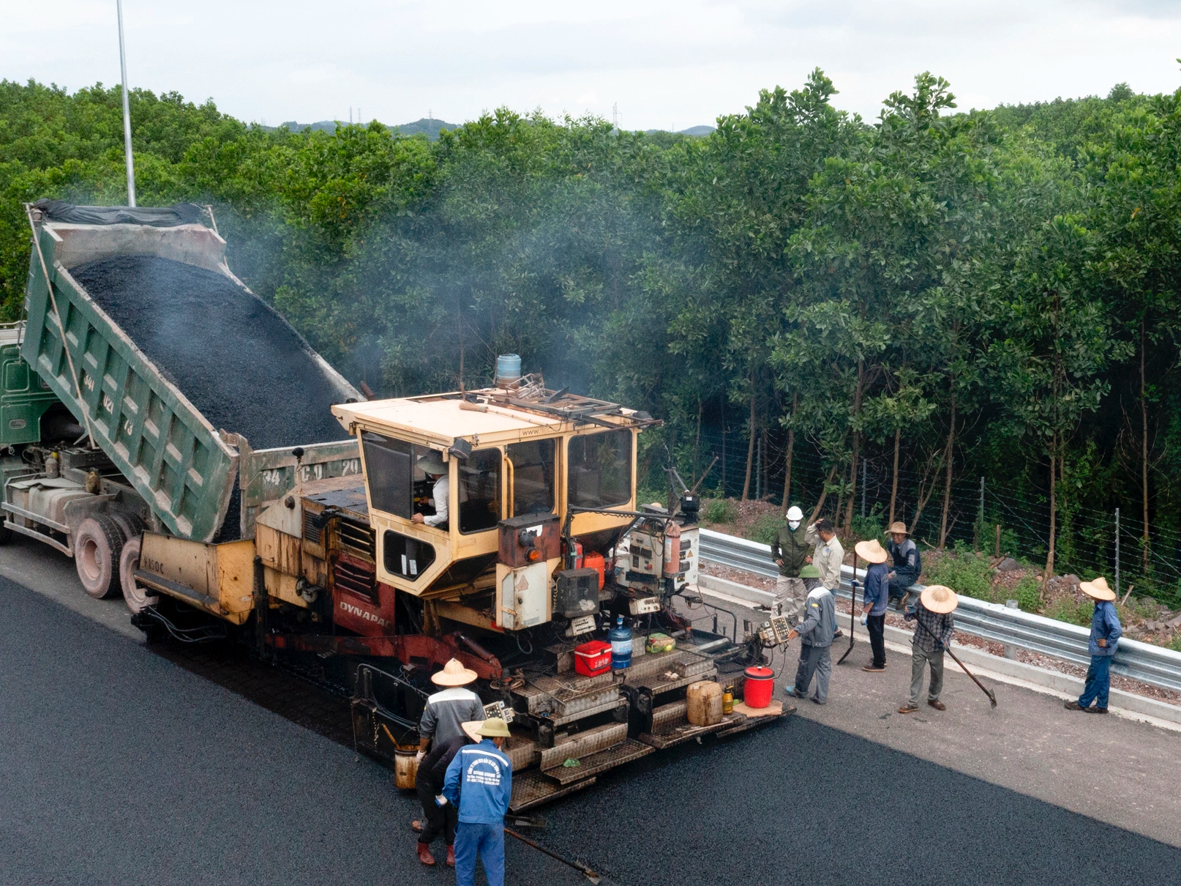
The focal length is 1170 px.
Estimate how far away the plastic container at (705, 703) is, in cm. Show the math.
Edges: (705, 679), (705, 726)
Actual size ≈ 34.6 cm
Size in the image = 726 - 679 = 47 px
Distance from the camera = focal length * actual size / size in the image = 1170 * 34.6 / 47 = 861.3 cm
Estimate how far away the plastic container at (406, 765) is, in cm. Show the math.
Edges: (407, 748), (407, 789)
Actual size ≈ 27.5 cm
Size in the image = 789 - 748 = 41 px
Distance from the camera = focal length * actual size / size in the image = 1170 * 27.5 / 41 = 784.8 cm
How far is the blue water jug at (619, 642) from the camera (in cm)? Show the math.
Edges: (620, 615), (620, 669)
Actual size ≈ 39.0 cm
Size in the image = 669 - 615 = 54 px
Distance from the camera = focal length * actual size / size in the image = 1170 * 39.0 / 54 = 845.0 cm
